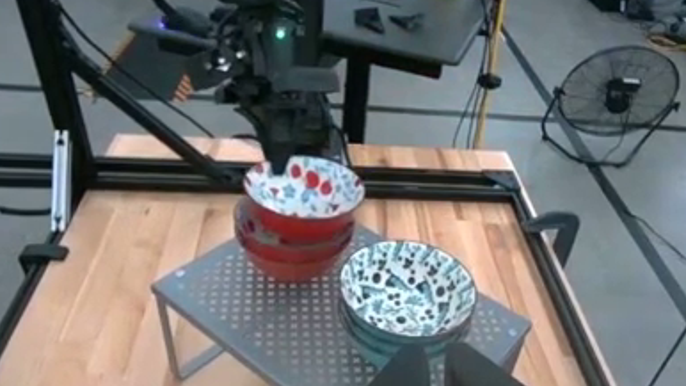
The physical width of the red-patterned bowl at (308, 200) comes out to 0.110 m.
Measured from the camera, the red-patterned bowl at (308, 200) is 0.578 m away.
